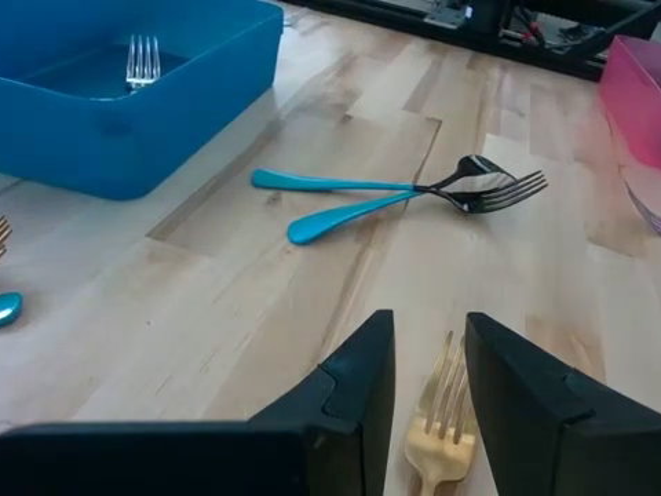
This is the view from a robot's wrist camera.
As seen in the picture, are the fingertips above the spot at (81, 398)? Yes.
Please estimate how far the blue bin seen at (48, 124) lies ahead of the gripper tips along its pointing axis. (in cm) 14.5 cm.
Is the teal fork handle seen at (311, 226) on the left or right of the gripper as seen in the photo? Left.
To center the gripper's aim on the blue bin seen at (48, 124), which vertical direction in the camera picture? Up.
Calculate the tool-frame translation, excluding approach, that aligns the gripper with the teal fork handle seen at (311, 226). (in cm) Left by 5.9 cm and down by 2.3 cm.
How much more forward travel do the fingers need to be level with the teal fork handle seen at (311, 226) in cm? 16.6 cm.
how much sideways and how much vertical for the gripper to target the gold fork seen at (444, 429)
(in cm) Right by 1.2 cm and down by 7.9 cm.
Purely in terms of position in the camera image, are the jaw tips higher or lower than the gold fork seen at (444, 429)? Higher.
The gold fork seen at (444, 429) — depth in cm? 18.9 cm.
